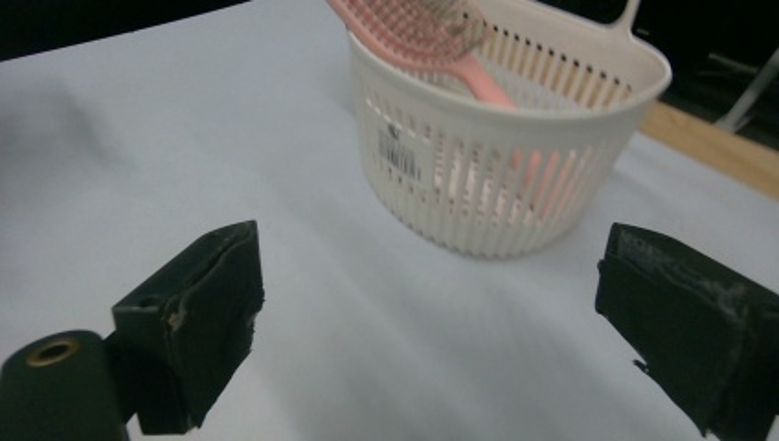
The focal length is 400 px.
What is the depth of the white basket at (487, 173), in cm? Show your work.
Actual span ≈ 13.7 cm
Edges: (360, 140), (642, 115)
Span in pixels = √((642 − 360)² + (140 − 115)²) = 283 px
Distance = focal length × actual span / span in pixels = 400 × 13.7 / 283 = 19.4 cm
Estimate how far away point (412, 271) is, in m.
0.22
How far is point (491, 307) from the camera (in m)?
0.21
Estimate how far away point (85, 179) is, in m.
0.27
